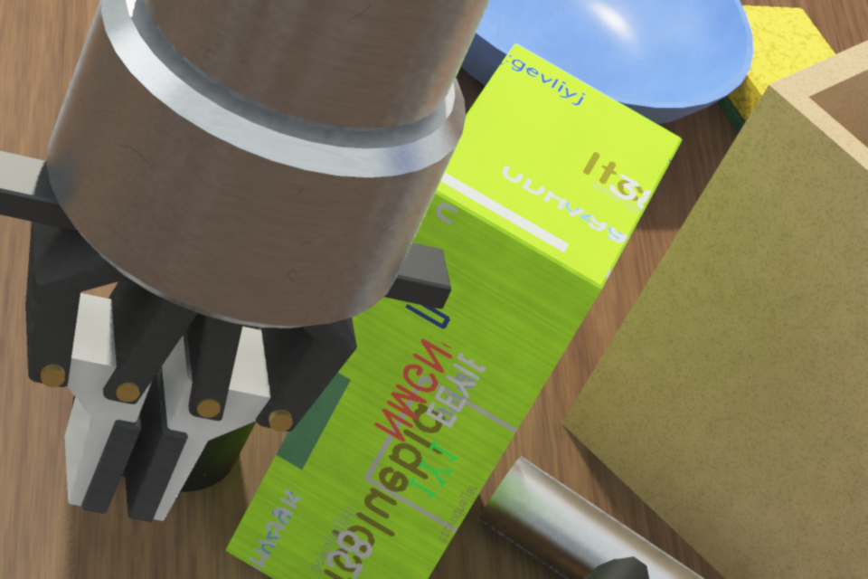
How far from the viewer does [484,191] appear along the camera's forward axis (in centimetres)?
85.8

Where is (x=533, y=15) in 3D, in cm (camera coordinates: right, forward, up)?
(4.4, 126.1, 12.1)

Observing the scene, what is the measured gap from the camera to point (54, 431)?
95.8cm

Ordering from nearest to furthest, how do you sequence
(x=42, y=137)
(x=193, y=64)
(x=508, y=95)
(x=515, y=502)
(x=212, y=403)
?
(x=193, y=64) → (x=212, y=403) → (x=508, y=95) → (x=515, y=502) → (x=42, y=137)

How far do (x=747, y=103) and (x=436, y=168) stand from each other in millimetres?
756

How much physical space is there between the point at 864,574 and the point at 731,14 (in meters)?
0.334

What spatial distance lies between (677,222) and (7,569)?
1.291 ft

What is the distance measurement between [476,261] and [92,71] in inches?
13.84

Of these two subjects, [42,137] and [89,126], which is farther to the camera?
[42,137]

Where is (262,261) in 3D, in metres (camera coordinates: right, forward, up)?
(-0.031, 0.510, 0.005)

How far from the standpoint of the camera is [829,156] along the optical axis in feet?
3.153

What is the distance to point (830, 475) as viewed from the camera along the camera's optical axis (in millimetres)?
999

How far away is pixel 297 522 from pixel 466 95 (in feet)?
1.043

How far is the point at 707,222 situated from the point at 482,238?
0.170 m

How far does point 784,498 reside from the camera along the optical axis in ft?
3.328

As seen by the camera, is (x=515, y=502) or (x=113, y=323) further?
(x=515, y=502)

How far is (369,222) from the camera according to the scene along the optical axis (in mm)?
513

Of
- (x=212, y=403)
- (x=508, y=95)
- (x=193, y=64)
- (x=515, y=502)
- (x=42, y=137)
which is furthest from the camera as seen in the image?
(x=42, y=137)

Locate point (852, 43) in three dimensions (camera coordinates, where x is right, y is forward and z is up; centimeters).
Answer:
(20.0, 136.5, 11.7)

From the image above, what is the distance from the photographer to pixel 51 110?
42.62 inches

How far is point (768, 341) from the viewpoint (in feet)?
3.277

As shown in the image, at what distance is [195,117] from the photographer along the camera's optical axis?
1.631 feet
